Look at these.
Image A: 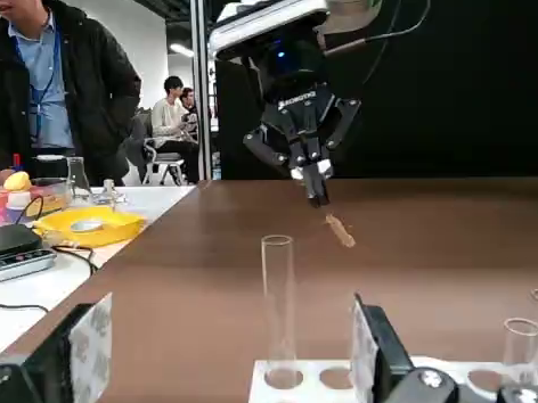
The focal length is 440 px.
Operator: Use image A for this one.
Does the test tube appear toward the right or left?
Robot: Right
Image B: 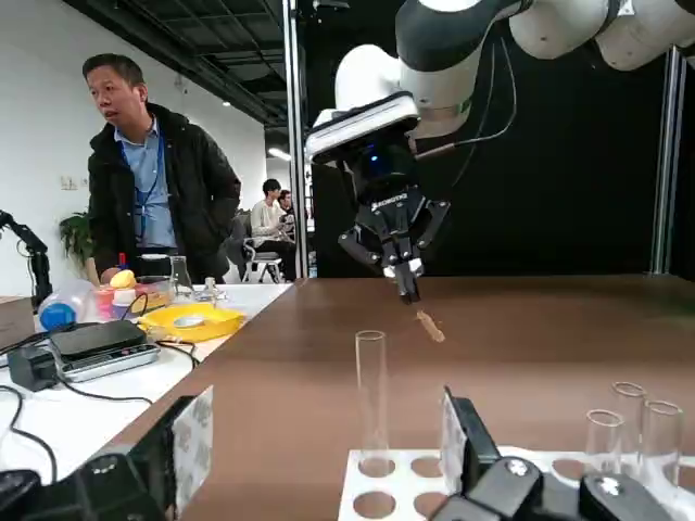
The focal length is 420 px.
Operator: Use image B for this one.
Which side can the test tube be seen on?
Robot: Right
